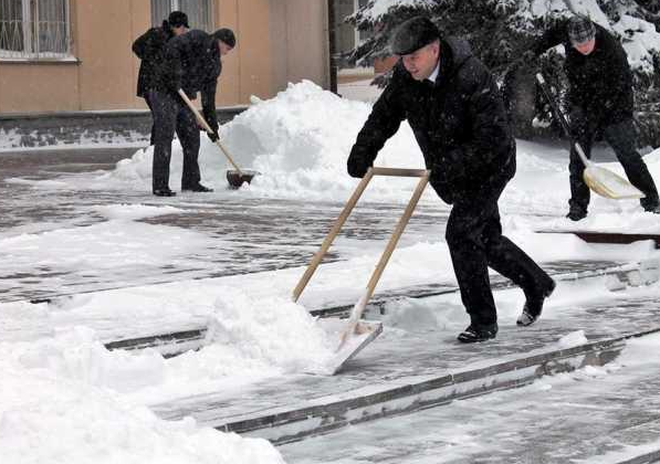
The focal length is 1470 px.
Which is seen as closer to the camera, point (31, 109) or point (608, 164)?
point (608, 164)

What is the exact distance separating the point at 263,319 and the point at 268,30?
20861mm

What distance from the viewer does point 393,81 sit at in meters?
6.88

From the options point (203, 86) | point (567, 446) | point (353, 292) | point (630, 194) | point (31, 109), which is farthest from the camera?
point (31, 109)

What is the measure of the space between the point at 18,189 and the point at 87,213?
9.86 feet

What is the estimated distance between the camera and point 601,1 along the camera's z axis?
720 inches

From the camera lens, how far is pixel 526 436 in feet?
17.7

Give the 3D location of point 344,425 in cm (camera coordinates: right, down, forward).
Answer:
(5, 73, 557)

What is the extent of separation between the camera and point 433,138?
6808 mm

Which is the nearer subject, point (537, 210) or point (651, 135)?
point (537, 210)

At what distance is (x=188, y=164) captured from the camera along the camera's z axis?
1406cm

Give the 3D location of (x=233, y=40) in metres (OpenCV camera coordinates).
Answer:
(-0.88, -1.76, 13.51)

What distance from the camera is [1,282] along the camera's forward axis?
816 centimetres

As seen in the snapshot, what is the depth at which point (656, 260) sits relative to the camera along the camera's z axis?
29.9 feet

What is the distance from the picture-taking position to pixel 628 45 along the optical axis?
1767cm

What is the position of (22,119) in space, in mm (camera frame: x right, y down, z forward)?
(-4837, -1766, 23133)

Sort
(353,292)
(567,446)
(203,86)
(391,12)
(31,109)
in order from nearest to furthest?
(567,446) < (353,292) < (203,86) < (391,12) < (31,109)

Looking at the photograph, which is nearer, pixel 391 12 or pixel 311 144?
pixel 311 144

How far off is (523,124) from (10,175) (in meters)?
6.60

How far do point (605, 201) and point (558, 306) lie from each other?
432 centimetres

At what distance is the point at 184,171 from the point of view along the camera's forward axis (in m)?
14.1

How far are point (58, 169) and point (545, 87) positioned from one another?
8.43 m

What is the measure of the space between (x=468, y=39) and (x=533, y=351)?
1193cm
